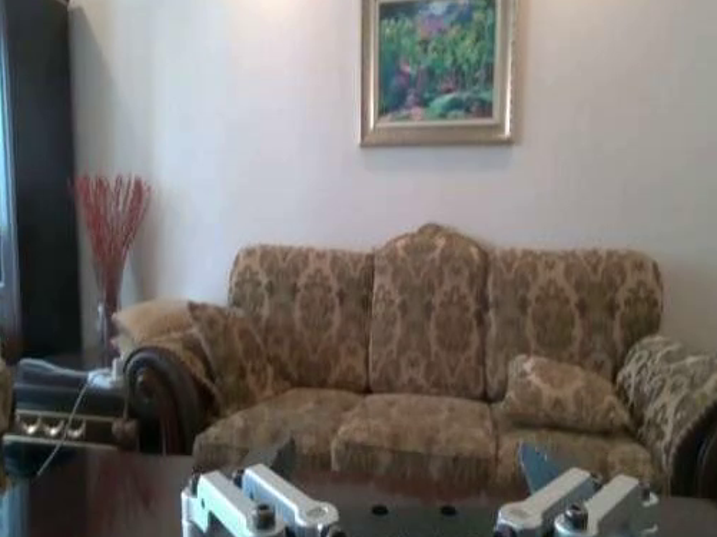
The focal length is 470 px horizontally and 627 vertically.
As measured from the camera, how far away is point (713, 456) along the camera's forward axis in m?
1.334

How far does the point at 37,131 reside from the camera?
2633 millimetres

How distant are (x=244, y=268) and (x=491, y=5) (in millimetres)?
1565

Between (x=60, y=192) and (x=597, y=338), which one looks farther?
(x=60, y=192)

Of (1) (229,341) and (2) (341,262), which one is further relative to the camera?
(2) (341,262)

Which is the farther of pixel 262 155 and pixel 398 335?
pixel 262 155

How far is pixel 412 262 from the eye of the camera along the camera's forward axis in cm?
218.2

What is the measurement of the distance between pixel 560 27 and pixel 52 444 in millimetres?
2705

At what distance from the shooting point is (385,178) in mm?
2484

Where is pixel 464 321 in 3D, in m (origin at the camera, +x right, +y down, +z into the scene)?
(0.478, 0.180, 2.081)

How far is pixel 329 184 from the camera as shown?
254.9cm

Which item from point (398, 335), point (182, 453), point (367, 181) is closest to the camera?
point (182, 453)

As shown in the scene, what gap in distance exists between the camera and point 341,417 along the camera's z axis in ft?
5.950

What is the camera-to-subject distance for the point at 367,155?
2.504m

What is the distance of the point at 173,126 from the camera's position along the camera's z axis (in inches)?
108.22

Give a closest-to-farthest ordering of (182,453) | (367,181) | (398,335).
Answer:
(182,453)
(398,335)
(367,181)

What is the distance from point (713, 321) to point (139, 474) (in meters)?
2.426

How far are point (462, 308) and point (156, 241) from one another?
5.938ft

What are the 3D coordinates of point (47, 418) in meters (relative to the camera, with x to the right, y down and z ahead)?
(-1.305, 0.475, 1.978)

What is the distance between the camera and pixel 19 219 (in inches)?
98.90

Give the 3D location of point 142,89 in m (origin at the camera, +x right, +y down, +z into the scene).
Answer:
(-1.251, -0.774, 2.787)

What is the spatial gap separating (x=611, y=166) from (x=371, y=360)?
1360mm

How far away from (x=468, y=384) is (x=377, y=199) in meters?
0.896
